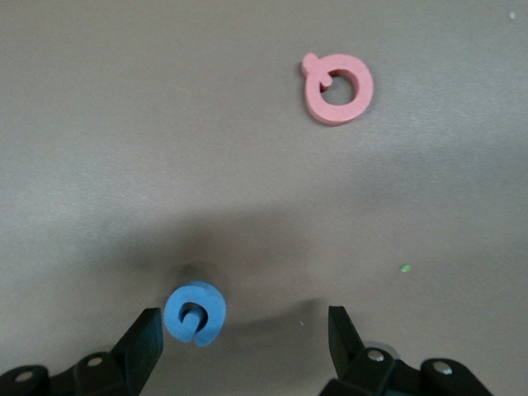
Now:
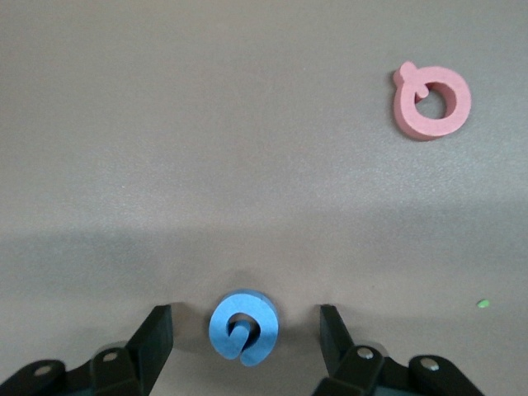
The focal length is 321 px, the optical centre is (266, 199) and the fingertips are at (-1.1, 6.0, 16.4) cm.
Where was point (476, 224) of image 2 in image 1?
[392, 197]
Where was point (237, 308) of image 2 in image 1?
[186, 298]
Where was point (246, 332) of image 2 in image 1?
[196, 318]
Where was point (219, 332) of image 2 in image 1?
[173, 320]
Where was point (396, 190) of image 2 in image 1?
[317, 175]
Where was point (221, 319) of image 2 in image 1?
[173, 309]
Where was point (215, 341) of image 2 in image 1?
[171, 328]
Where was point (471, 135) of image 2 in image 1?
[381, 114]
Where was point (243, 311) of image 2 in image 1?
[191, 300]
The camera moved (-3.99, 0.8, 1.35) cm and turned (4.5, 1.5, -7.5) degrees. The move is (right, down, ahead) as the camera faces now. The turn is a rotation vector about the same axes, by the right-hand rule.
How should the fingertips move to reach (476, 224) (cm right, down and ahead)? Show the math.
Same point in image 1: (392, 197)
Lens distortion: small
Corrected for the turn = (392, 197) rotated by (-4.5, -1.5, 7.5) degrees = (381, 238)
Disparity in x = 381 - 476 = -95 px
Pixels from centre = 381 - 266 = 115 px
Depth = (focal length × move right - pixels from centre × move ahead) / disparity = (321 × (-3.99) - 115 × 1.35) / (-95) = (-1280.79 - 155.25) / (-95) = -1436.04 / (-95) = 15.1 cm
Right of the camera ≈ 10.0 cm
Down from the camera ≈ 1.2 cm
Offset = (right, down, depth) - fingertips = (10.0, 1.2, 15.1) - (-1.1, 6.0, 16.4) = (11.1, -4.8, -1.3) cm
If I closed now, would that point be between the fingertips? no
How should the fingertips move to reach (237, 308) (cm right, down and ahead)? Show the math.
Same point in image 1: (186, 298)
Lens distortion: small
Corrected for the turn = (186, 298) rotated by (-4.5, -1.5, 7.5) degrees = (160, 315)
Disparity in x = 160 - 237 = -77 px
Pixels from centre = 160 - 266 = -106 px
Depth = (focal length × move right - pixels from centre × move ahead) / disparity = (321 × (-3.99) - (-106) × 1.35) / (-77) = (-1280.79 - (-143.1)) / (-77) = -1137.69 / (-77) = 14.8 cm
Right of the camera = (x - centre x) × depth / focal length = (237 - 266) × 14.8 / 321 = -1.3 cm
Down from the camera = (y - centre y) × depth / focal length = (308 - 199) × 14.8 / 321 = 5.0 cm
Offset = (right, down, depth) - fingertips = (-1.3, 5.0, 14.8) - (-1.1, 6.0, 16.4) = (-0.2, -1.0, -1.6) cm
If I closed now, would that point be between the fingertips? maybe
